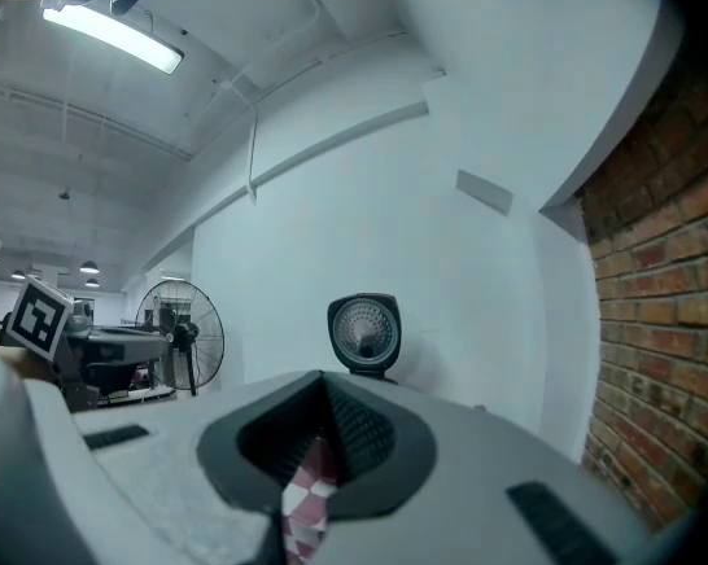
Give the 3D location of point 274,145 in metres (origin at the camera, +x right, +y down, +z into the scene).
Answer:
(-0.533, -0.961, 1.120)

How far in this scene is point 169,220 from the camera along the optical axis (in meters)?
1.868

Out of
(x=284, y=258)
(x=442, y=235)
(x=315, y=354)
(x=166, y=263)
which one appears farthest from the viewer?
(x=166, y=263)

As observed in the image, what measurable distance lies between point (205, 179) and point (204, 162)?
0.345 m

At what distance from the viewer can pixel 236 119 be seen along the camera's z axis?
143.5 cm

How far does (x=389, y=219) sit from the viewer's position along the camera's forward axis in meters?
0.853

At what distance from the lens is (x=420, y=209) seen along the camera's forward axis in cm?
80.4

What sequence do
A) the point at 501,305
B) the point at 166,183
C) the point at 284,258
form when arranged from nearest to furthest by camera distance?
the point at 501,305 → the point at 284,258 → the point at 166,183

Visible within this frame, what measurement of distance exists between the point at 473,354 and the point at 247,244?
141.1 centimetres

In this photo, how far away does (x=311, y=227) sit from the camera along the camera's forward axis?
3.305 ft

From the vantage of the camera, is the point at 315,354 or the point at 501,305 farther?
the point at 315,354

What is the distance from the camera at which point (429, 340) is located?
2.456 feet

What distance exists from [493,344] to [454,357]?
154 millimetres

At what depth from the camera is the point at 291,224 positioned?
1066mm

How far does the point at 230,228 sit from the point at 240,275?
17.00 inches

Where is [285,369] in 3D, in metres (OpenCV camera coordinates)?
(-0.369, 0.492, 0.996)

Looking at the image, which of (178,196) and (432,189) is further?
(178,196)

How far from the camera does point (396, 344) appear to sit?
0.623 metres

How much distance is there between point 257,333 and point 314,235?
0.698 m

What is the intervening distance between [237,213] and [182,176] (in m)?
1.778

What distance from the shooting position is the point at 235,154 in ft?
4.373

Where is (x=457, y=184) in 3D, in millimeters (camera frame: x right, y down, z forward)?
(430, -394, 718)

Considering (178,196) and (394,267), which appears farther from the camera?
(178,196)
